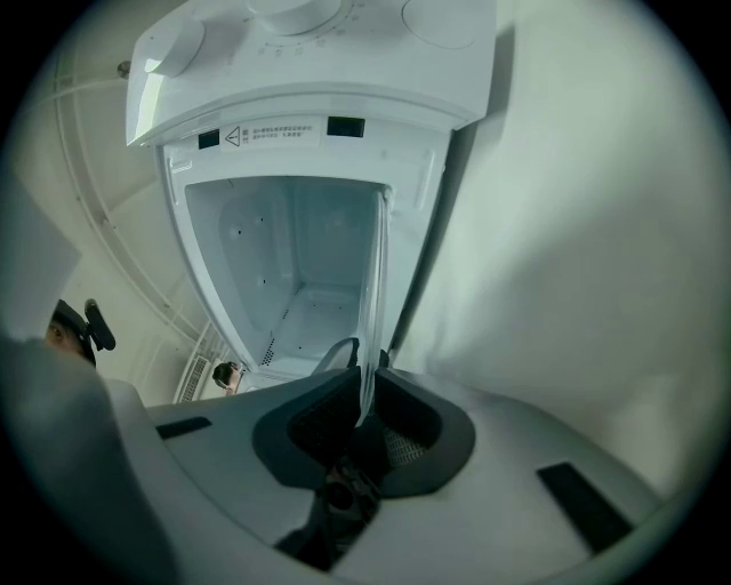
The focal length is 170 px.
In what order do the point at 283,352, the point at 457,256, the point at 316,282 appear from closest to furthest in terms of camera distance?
1. the point at 457,256
2. the point at 283,352
3. the point at 316,282

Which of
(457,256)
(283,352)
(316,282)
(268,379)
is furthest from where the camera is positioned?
(316,282)

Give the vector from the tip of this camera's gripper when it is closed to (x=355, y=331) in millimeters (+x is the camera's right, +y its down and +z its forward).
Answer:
(-22, 44, 257)

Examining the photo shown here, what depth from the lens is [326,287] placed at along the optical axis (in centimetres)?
45.6

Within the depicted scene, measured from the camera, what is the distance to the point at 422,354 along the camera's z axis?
6.64 inches

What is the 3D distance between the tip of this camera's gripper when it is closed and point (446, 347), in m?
0.072

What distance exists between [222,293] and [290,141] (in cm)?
17.6

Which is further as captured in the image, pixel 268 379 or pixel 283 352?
pixel 283 352

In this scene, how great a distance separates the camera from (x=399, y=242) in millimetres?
128

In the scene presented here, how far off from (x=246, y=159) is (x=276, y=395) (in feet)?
0.470

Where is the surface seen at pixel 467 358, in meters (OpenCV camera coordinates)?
(0.066, 0.048, 0.102)

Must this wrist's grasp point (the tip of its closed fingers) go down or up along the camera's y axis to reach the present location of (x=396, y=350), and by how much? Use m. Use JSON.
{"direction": "down", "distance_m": 0.040}

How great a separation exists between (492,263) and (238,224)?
0.283m

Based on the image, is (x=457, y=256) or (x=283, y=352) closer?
(x=457, y=256)

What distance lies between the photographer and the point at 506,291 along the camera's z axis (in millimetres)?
75

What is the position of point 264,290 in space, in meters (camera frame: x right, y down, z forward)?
(-0.199, 0.008, 0.300)

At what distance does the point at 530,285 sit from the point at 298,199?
388 mm

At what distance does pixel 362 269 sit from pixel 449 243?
12.49 inches

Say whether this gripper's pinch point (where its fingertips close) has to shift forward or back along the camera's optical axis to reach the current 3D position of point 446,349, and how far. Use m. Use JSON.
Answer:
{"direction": "forward", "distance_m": 0.021}

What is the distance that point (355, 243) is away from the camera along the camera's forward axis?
396 mm

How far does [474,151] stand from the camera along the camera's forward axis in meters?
0.090

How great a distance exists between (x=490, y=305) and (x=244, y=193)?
28.9 centimetres

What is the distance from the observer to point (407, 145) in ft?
0.290

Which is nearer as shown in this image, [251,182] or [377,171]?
[377,171]

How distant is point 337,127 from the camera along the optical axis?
81 millimetres

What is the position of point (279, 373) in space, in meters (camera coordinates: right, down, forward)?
(-0.151, 0.145, 0.254)

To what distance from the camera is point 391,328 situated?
0.184 metres
